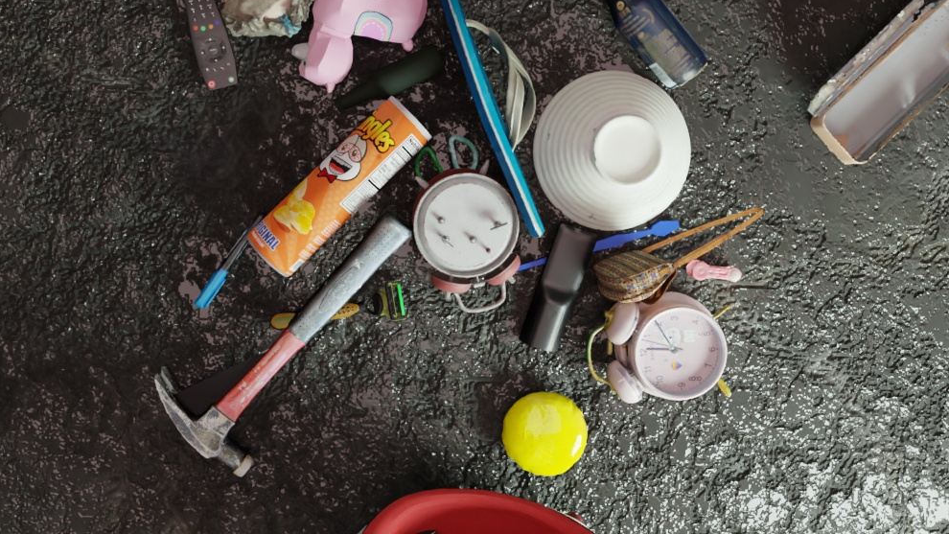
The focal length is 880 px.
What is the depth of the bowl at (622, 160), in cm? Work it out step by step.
Edge pixels: (610, 69), (610, 231)
Physical span across the line of sight ≈ 17.3 cm
Apparent span = 231 - 69 = 162 px
Depth = focal length × physical span / apparent span = 880 × 17.3 / 162 = 94.0 cm
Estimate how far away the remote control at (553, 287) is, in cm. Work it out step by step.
Edge pixels: (578, 228), (535, 349)
Physical span across the line of sight ≈ 14.0 cm
Apparent span = √((578 - 535)² + (349 - 228)²) = 128 px
Depth = focal length × physical span / apparent span = 880 × 14.0 / 128 = 96.2 cm
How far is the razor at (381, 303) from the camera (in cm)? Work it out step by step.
Edge pixels: (271, 316), (406, 303)
Physical span across the line of sight ≈ 14.6 cm
Apparent span = √((406 - 271)² + (316 - 303)²) = 136 px
Depth = focal length × physical span / apparent span = 880 × 14.6 / 136 = 94.5 cm
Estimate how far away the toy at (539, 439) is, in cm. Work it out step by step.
Edge pixels: (501, 435), (587, 435)
Physical span across the line of sight ≈ 9.4 cm
Apparent span = 587 - 501 = 86 px
Depth = focal length × physical span / apparent span = 880 × 9.4 / 86 = 96.2 cm
